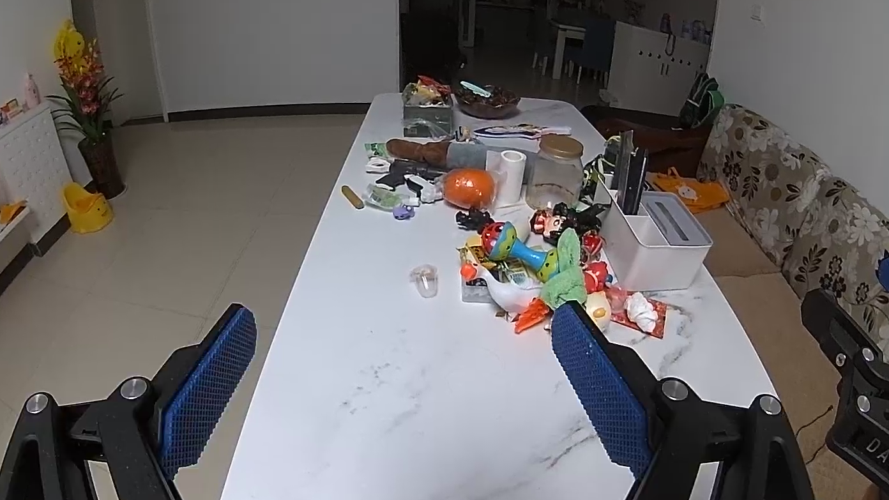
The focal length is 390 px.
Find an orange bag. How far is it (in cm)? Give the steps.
Location: (469, 188)
Endpoints: (442, 188), (494, 190)
Apparent size = √((494 - 442)² + (190 - 188)²) = 52 px
Physical size ≈ 10.5 cm
Depth = focal length × physical size / apparent size = 390 × 10.5 / 52 = 78.8 cm
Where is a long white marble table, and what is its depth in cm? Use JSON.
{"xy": [403, 428], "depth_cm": 41.3}
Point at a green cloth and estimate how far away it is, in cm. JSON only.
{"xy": [566, 281], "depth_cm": 51.0}
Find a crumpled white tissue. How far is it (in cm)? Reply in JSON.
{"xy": [641, 310], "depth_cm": 50.3}
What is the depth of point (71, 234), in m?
1.85
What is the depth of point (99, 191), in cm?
214.3
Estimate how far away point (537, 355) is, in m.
0.50
